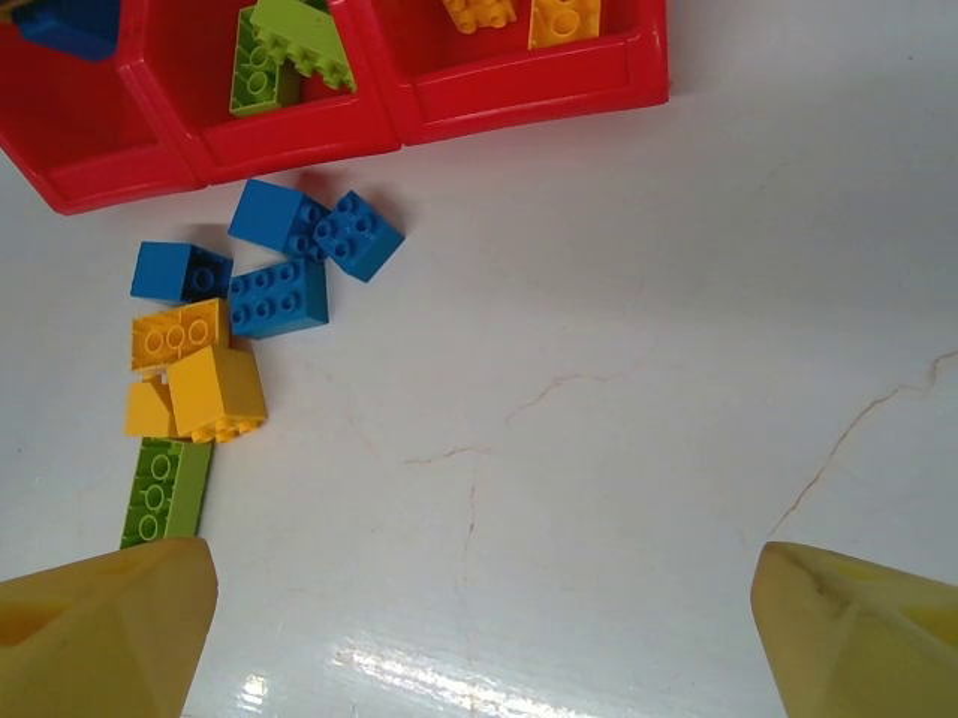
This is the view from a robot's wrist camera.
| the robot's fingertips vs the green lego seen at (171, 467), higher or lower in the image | lower |
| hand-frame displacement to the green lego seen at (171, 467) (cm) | 16.4 to the left, 11.7 down, 17.9 forward |
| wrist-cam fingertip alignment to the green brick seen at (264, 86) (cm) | 11.9 to the left, 6.2 up |
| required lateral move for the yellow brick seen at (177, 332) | left |
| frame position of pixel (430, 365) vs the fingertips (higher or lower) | higher |
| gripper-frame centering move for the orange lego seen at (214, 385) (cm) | 13.3 to the left, 7.0 down |
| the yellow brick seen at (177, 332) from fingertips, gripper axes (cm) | 16.9 to the left, 6.0 down, 22.5 forward |
